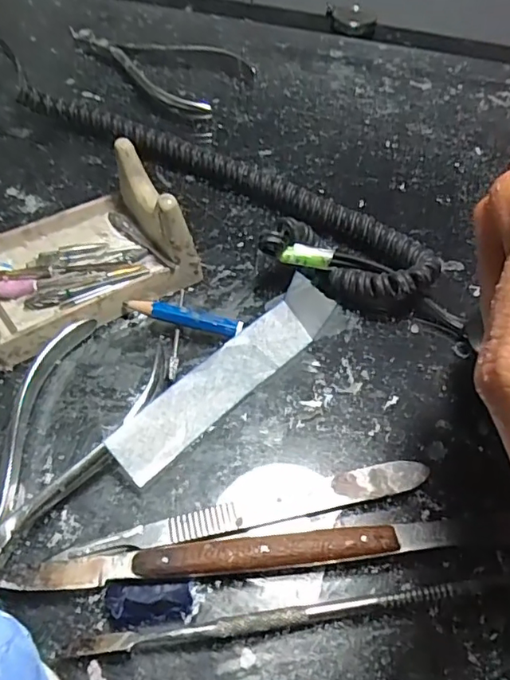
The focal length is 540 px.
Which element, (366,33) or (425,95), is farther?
(366,33)

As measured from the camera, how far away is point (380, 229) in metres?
0.257

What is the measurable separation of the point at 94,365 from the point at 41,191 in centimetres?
11.1

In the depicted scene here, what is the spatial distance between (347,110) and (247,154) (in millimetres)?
79

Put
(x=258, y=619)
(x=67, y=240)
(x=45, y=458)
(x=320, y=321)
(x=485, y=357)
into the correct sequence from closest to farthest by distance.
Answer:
1. (x=485, y=357)
2. (x=258, y=619)
3. (x=45, y=458)
4. (x=320, y=321)
5. (x=67, y=240)

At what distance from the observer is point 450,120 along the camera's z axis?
0.334m

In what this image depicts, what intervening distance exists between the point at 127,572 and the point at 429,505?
4.12 inches

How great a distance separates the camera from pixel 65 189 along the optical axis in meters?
0.279

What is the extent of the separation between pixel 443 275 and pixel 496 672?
0.531 feet

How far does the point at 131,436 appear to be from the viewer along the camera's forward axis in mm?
192

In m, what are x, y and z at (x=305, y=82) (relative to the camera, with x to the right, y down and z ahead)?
(0.033, -0.167, 0.351)

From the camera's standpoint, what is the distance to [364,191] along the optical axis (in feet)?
0.957

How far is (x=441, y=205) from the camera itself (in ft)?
0.940

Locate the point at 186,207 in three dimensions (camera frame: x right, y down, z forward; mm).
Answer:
(-35, -68, 277)

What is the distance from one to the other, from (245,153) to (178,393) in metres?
0.161

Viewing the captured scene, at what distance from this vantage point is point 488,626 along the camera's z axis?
0.169 m

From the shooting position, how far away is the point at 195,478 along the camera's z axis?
0.194m

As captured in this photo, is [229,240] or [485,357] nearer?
[485,357]

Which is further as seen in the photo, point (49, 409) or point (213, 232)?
point (213, 232)

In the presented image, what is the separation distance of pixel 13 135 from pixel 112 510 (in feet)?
0.739

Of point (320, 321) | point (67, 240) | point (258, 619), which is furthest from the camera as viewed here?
point (67, 240)

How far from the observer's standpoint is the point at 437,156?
0.313 meters

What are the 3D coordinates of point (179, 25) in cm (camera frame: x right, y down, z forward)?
(-5.4, -22.6, 39.0)
